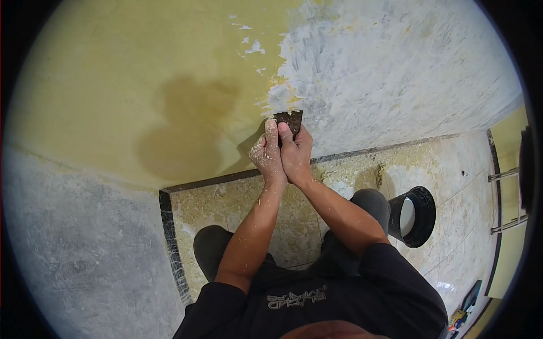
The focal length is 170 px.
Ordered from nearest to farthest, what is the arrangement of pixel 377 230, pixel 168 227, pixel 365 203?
pixel 377 230 < pixel 365 203 < pixel 168 227

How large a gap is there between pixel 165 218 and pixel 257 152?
0.65m

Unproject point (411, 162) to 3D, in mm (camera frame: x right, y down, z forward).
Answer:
(792, -39, 712)

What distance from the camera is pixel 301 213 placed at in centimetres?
72.2

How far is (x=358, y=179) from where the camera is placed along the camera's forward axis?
72.5 cm

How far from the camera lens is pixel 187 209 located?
76.4 cm

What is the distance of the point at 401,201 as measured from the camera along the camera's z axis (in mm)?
480

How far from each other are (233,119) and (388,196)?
31.57 inches

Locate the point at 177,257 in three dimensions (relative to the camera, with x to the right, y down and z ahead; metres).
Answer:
(-0.447, 0.432, 0.692)

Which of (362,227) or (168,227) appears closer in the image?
(362,227)

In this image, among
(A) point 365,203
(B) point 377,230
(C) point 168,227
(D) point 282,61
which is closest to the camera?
(D) point 282,61

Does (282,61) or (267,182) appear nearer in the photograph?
(282,61)

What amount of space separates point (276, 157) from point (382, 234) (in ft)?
0.91

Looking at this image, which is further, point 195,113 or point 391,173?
point 391,173

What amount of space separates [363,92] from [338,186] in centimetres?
53.1

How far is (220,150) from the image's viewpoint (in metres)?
0.43

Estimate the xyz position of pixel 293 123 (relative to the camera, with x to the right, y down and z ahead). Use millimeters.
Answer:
(49, -89, 323)

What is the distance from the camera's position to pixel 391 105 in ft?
1.00

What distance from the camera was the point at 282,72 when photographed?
0.20 m

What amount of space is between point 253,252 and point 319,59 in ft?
1.17

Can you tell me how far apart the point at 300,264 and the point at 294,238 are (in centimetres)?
12.5

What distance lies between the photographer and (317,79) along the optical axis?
0.23 meters

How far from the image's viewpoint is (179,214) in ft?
2.49
